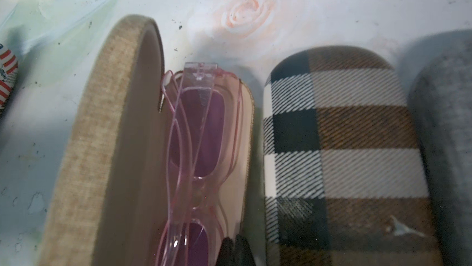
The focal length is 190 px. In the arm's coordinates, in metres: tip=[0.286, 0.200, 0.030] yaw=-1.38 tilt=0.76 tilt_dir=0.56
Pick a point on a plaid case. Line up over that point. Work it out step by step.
Plaid case: at (351, 242)
Going straight down, the gripper lands at: (242, 234)
Gap right in the image ~ 0.051 m
Gap up in the image ~ 0.010 m, ignoring height (the point only appears below the landing spot because of the viewpoint)
Image right, in the arm's axes = (cos(yaw), sin(yaw)) = (cos(-1.38), sin(-1.38)) = (0.190, -0.982)
Image up, in the arm's axes = (-sin(yaw), cos(yaw)) = (0.982, 0.190)
Move = gap right * image right + gap up * image up = 0.051 * (0.190, -0.982) + 0.010 * (0.982, 0.190) = (0.020, -0.048) m
New position = tip + move = (0.286, 0.200) + (0.020, -0.048) = (0.306, 0.152) m
Length of the move = sqrt(0.020**2 + (-0.048)**2) = 0.052 m
Lined up before the move (within 0.02 m)? 0.052 >= 0.02, so no
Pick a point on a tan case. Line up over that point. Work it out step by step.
Tan case: at (123, 84)
Going straight down, the gripper lands at: (242, 234)
Gap right in the image ~ -0.025 m
Gap up in the image ~ 0.060 m
Image right, in the arm's axes = (cos(yaw), sin(yaw)) = (cos(-1.38), sin(-1.38)) = (0.190, -0.982)
Image up, in the arm's axes = (-sin(yaw), cos(yaw)) = (0.982, 0.190)
Move = gap right * image right + gap up * image up = -0.025 * (0.190, -0.982) + 0.060 * (0.982, 0.190) = (0.054, 0.036) m
New position = tip + move = (0.286, 0.200) + (0.054, 0.036) = (0.340, 0.236) m
Length of the move = sqrt(0.054**2 + 0.036**2) = 0.065 m
Lined up before the move (within 0.02 m)? 0.065 >= 0.02, so no
